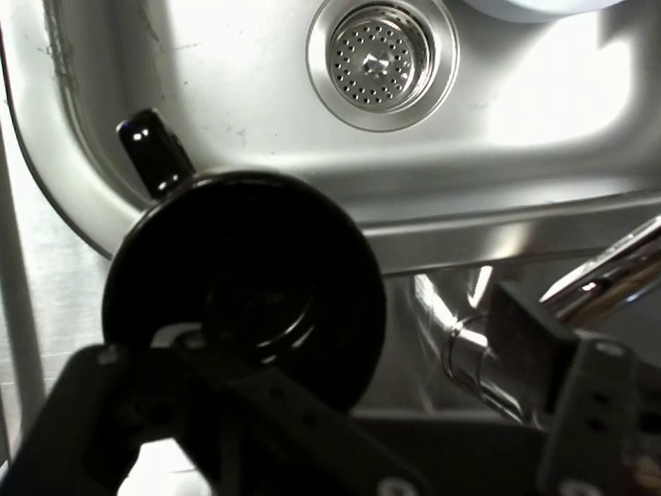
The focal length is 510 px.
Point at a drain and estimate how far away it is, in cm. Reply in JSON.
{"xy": [382, 49], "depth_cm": 41.5}
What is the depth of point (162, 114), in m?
0.406
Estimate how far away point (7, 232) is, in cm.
31.0
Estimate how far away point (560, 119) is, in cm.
42.1
